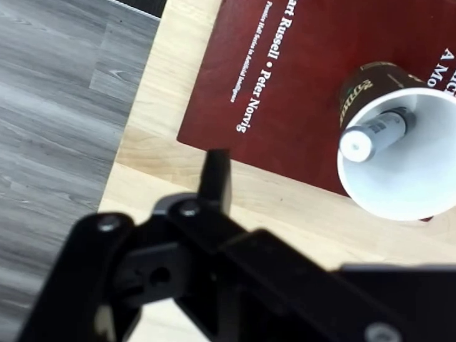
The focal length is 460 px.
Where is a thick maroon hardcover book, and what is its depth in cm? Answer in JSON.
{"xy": [348, 30], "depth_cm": 35.3}
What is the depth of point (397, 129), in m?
0.295
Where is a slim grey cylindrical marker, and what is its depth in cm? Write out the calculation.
Pixel: (383, 134)
Edge pixels: (367, 120), (380, 151)
Size in pixels = √((380 − 367)² + (151 − 120)²) = 34 px
Real size ≈ 1.9 cm
Depth = focal length × real size / size in pixels = 460 × 1.9 / 34 = 25.7 cm
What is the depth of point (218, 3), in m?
0.382
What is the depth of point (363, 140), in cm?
24.2
